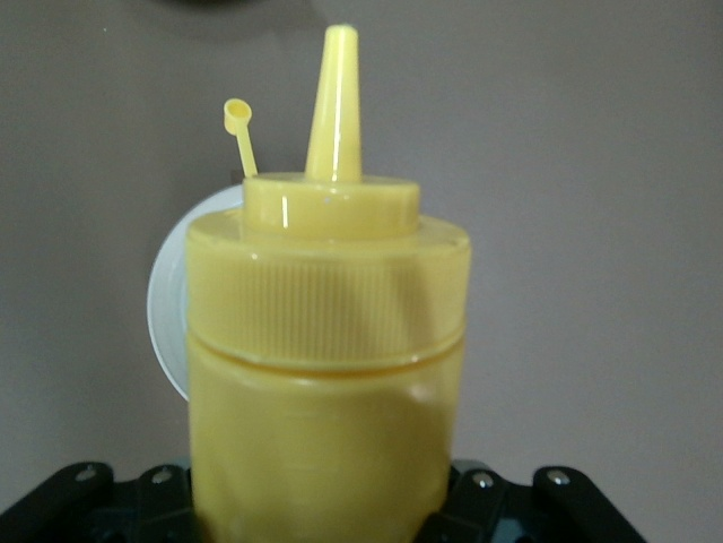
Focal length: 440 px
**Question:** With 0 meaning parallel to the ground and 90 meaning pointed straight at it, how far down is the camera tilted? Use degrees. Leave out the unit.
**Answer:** 87

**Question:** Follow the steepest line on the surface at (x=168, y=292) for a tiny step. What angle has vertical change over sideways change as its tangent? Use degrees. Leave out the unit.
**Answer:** 31

